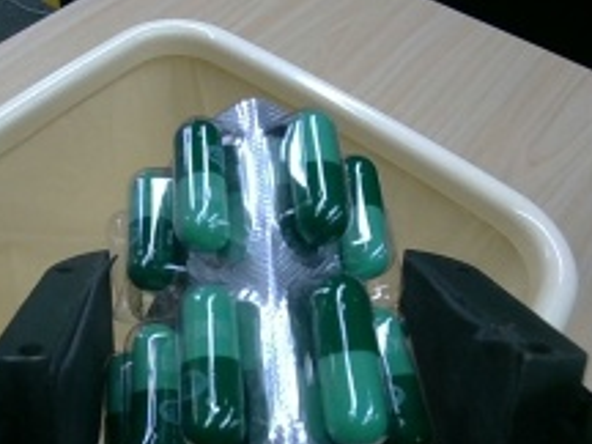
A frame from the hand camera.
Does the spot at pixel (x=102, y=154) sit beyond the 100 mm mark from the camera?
Yes
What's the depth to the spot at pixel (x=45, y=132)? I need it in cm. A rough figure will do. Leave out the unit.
18
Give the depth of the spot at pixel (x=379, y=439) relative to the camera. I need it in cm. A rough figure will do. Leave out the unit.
8
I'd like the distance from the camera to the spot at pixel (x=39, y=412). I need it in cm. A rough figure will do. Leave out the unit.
7
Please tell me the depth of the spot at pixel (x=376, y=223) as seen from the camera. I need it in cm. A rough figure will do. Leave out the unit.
10
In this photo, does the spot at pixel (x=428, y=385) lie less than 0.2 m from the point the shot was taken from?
Yes
